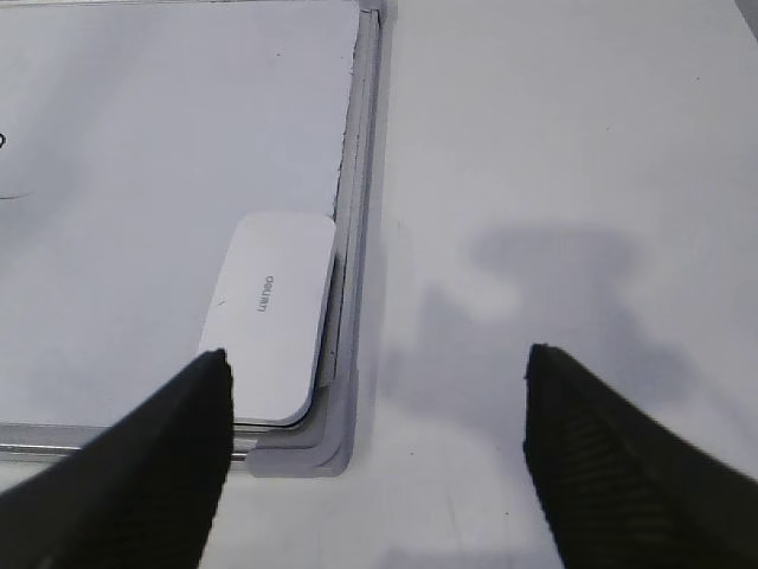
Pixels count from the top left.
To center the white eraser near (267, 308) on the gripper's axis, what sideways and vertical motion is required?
The gripper should go 5.6 cm to the left and 8.1 cm down.
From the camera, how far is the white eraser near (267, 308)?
31.7 cm from the camera.
